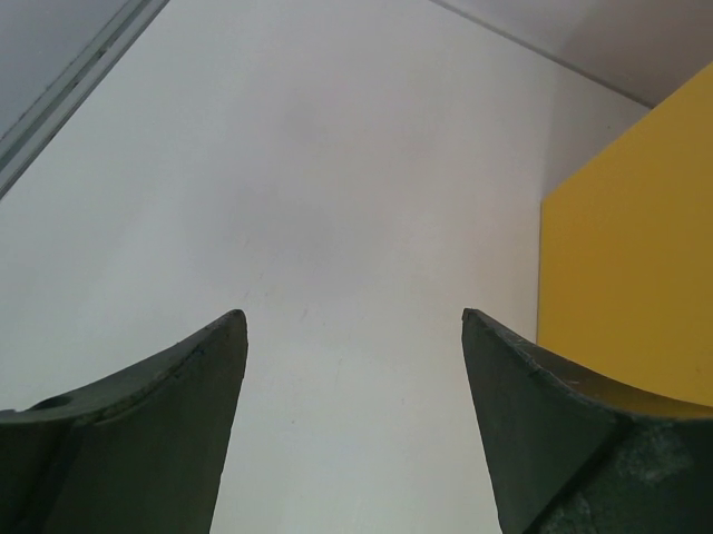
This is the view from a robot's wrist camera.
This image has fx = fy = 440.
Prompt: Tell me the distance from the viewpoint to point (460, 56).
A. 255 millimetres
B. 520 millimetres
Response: B

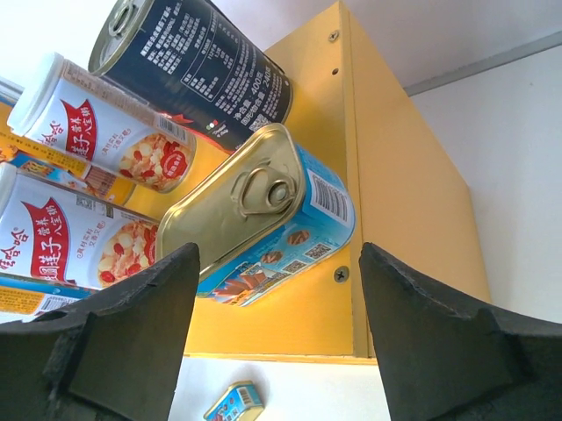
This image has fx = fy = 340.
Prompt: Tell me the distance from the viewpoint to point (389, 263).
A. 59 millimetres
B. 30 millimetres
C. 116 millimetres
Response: C

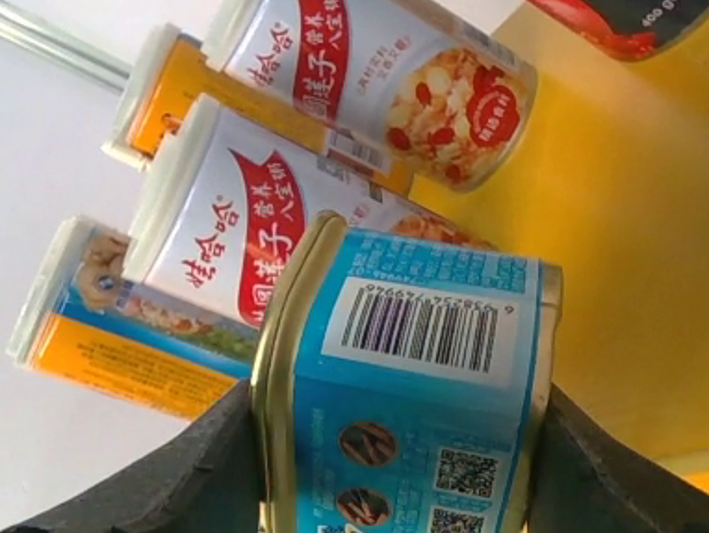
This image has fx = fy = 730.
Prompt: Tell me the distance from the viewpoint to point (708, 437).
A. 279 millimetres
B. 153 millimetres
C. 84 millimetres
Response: B

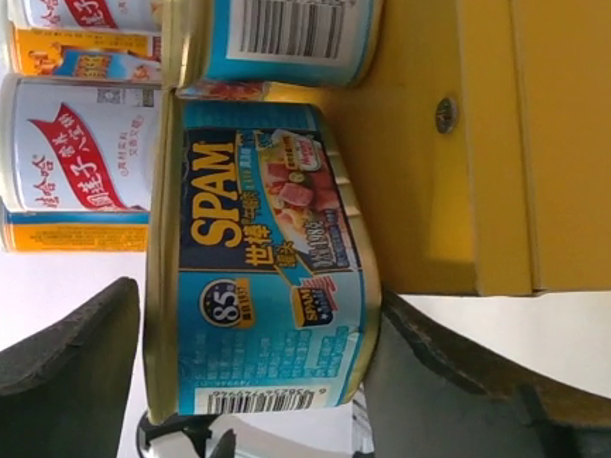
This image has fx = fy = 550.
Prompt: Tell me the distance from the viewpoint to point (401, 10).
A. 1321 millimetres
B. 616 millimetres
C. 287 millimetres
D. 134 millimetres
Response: D

